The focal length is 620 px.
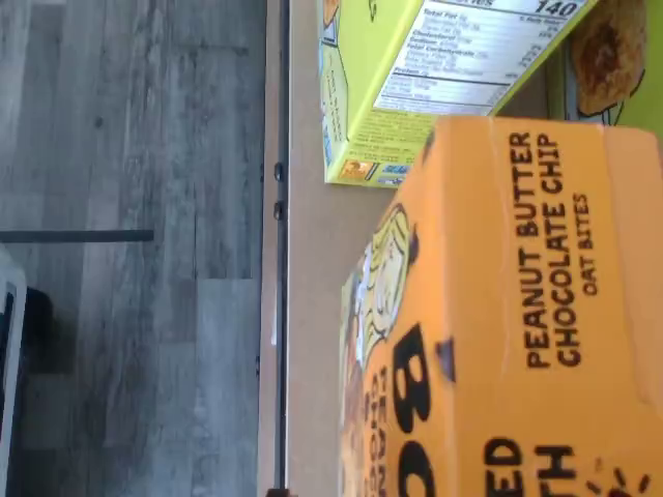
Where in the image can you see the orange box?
[518,331]

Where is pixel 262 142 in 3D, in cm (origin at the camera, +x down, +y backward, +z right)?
(-20.2, -107.5, -13.4)

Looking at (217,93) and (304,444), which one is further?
(217,93)

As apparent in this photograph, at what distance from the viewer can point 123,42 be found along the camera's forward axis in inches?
43.16

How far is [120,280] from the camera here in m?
0.976

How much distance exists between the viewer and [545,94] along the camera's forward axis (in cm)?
32.3

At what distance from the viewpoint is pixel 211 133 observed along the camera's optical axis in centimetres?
106.8

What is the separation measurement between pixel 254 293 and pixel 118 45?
50.3 cm

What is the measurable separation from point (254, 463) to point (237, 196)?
1.393ft

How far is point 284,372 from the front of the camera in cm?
27.5

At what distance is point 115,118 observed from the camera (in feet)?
3.451

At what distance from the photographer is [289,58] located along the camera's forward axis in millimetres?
303

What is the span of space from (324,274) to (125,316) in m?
0.765

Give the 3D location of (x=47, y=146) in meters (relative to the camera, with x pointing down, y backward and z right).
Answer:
(-0.185, -1.025, -0.478)

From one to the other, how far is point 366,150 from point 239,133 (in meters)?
0.867

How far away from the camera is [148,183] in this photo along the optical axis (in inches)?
40.40

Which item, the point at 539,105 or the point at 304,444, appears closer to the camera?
the point at 304,444
